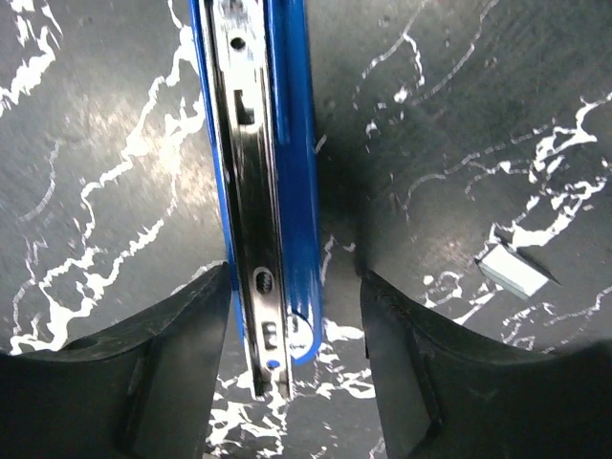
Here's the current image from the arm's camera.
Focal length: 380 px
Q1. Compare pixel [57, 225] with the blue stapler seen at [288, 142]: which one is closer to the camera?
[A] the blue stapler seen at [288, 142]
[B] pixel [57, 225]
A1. A

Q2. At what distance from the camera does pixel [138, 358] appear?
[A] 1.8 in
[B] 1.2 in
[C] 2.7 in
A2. C

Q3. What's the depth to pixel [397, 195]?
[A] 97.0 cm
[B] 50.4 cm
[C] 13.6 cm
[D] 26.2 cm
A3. C

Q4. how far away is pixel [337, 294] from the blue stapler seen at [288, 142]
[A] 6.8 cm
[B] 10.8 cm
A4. A

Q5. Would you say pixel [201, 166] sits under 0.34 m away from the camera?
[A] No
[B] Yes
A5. B

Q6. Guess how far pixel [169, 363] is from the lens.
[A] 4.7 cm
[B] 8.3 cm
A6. B

